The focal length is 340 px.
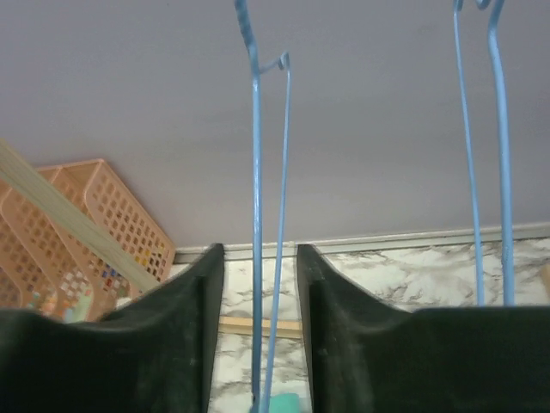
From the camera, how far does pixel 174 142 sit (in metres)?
0.527

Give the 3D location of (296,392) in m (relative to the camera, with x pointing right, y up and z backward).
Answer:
(0.032, -0.288, -0.524)

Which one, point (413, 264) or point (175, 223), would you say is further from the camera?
point (175, 223)

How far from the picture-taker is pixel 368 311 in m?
0.075

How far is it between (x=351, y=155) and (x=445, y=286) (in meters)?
0.283

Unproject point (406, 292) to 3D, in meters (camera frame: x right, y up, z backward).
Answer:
(0.225, -0.146, -0.586)

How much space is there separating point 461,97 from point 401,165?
13.1 cm

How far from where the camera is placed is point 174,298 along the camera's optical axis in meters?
0.087

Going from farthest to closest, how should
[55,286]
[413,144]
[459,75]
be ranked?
[55,286] > [413,144] > [459,75]

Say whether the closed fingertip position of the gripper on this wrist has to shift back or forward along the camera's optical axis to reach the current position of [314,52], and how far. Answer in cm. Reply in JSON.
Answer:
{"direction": "forward", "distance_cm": 25.5}

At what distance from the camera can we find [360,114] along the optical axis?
1.531 ft

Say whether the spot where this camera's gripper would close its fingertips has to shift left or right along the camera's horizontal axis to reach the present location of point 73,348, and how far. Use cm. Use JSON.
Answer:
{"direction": "left", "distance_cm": 1.8}

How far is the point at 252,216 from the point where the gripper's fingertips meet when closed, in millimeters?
510

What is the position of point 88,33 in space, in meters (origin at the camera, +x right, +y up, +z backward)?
(-0.228, 0.210, -0.404)

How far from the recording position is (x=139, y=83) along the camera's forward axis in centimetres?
45.1

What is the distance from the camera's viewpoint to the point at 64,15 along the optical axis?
389 millimetres

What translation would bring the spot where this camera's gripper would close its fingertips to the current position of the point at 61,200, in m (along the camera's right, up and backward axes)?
(-0.217, 0.026, -0.199)

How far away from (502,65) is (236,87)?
327mm

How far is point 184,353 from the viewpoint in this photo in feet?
0.257

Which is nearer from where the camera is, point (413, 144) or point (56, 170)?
point (413, 144)

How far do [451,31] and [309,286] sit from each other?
0.401 meters

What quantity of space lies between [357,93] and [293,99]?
3.34 inches

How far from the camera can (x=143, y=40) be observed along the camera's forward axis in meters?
0.406

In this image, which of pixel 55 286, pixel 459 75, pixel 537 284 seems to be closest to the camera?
pixel 459 75

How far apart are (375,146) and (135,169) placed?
1.305 ft

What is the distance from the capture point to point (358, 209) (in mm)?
622
